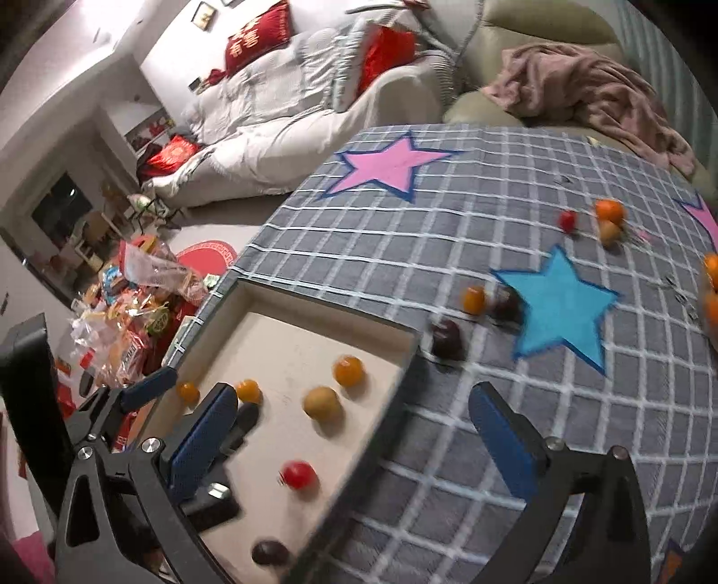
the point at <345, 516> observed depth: 14.9 cm
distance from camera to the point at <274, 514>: 15.9 cm
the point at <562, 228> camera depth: 21.9 cm
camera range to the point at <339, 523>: 14.7 cm
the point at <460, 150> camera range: 35.6 cm
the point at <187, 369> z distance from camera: 24.8 cm
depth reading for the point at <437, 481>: 14.7 cm
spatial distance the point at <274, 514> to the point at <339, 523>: 5.2 cm
